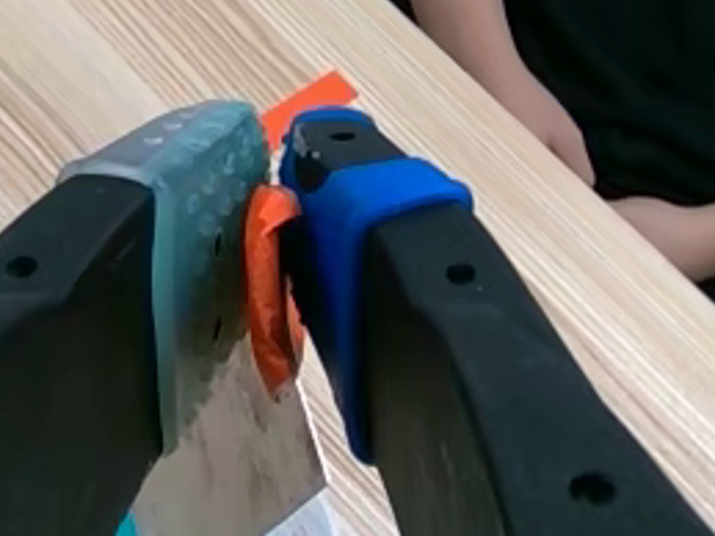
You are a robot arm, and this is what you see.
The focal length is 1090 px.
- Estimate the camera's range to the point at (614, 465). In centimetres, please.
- It's about 7.0 centimetres away.
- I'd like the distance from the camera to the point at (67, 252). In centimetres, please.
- It's roughly 9.2 centimetres from the lens.
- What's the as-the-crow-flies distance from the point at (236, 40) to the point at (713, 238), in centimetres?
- My estimate is 35.3 centimetres.
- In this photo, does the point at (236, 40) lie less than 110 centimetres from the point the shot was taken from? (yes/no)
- Yes.
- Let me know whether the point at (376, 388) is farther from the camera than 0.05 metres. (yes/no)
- Yes.
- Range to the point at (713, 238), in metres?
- The point at (713, 238) sits about 0.716 metres away.
